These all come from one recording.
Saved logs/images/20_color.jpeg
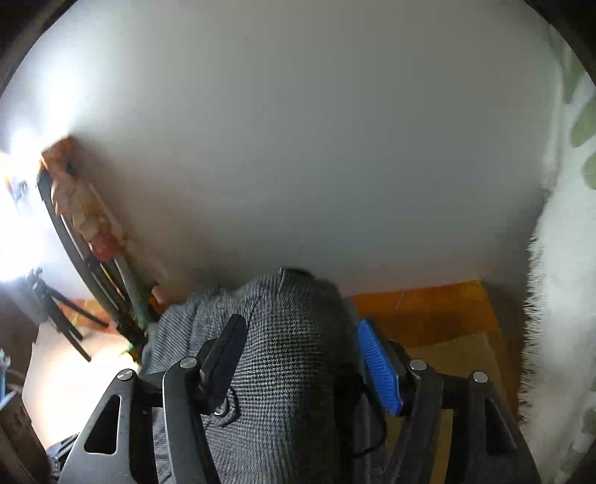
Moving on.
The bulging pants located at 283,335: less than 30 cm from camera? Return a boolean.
True
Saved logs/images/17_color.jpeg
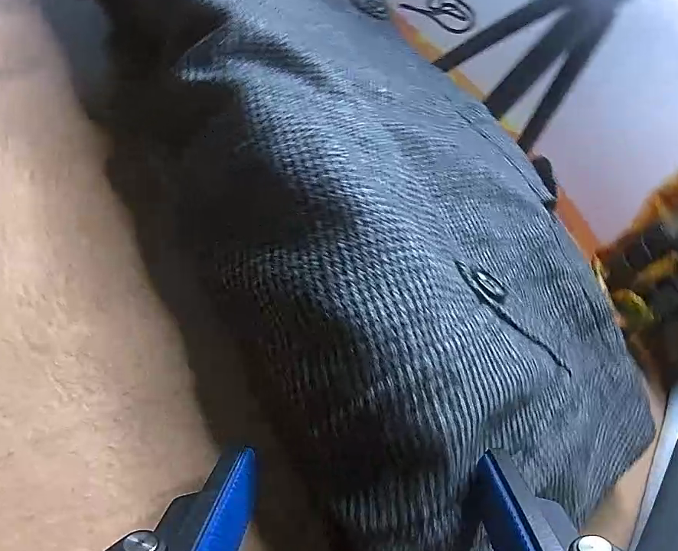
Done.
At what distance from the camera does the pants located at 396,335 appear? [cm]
9.8 cm
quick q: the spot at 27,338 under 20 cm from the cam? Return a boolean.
True
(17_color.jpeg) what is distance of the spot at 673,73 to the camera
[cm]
28.7 cm
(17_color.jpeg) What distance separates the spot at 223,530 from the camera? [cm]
8.1 cm
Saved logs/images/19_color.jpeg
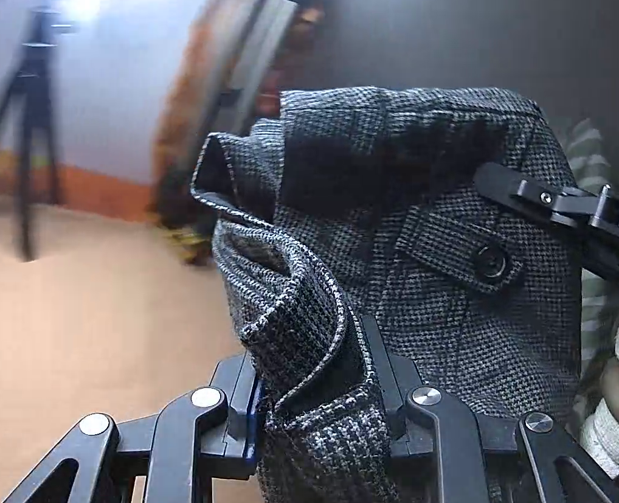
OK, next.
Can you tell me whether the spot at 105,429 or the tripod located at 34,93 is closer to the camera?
The spot at 105,429
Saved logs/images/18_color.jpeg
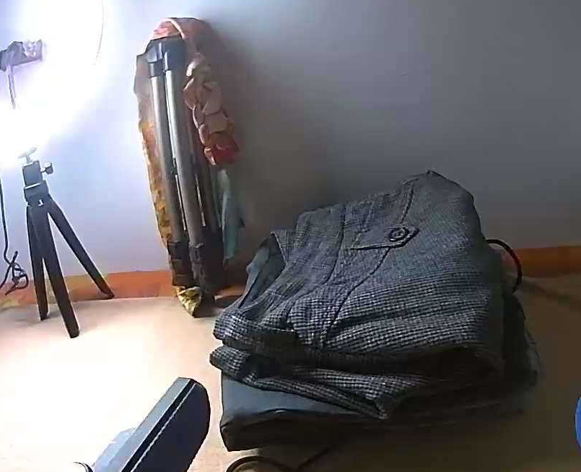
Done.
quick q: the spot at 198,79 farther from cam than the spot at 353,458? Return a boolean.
True
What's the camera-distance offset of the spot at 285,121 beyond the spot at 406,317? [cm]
22.7 cm
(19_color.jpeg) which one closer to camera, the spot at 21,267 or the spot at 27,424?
The spot at 27,424
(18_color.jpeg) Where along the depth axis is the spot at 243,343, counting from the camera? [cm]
31.6 cm
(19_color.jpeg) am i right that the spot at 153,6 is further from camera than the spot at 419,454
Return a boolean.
True
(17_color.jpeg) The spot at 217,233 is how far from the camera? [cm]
12.6 cm
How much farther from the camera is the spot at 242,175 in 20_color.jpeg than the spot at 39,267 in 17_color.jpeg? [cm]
9.1 cm
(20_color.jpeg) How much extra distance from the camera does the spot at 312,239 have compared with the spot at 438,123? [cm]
10.3 cm
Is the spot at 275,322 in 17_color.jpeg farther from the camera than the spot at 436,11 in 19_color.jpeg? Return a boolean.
False
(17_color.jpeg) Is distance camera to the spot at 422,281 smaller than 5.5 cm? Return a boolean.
False
